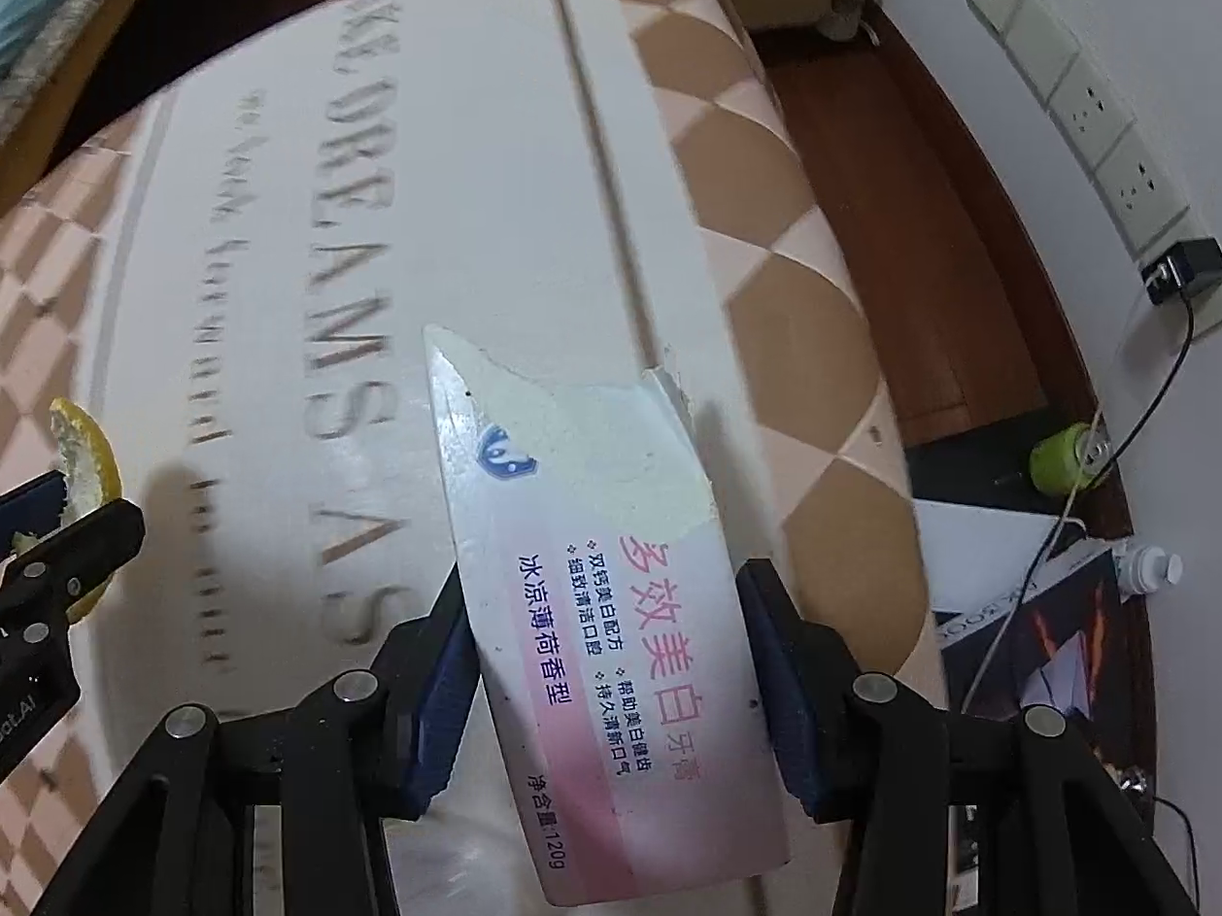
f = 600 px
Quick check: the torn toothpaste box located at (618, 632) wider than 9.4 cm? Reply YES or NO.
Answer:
NO
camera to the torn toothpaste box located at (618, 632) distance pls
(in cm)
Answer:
8.8 cm
